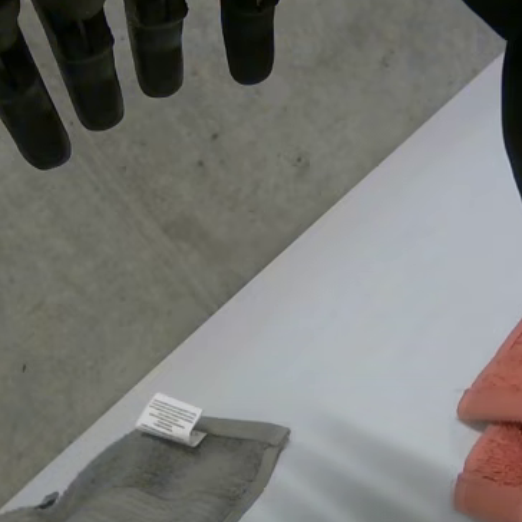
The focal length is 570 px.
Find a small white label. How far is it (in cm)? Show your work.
Location: (169, 418)
Opposite edges: (167, 438), (179, 401)
Apparent size = √((179 − 167)² + (438 − 401)²) = 39 px
Real size ≈ 2.4 cm
Depth = focal length × real size / apparent size = 570 × 2.4 / 39 = 35.1 cm
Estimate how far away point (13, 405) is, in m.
0.616
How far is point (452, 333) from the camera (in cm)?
33.7
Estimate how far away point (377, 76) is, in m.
0.789
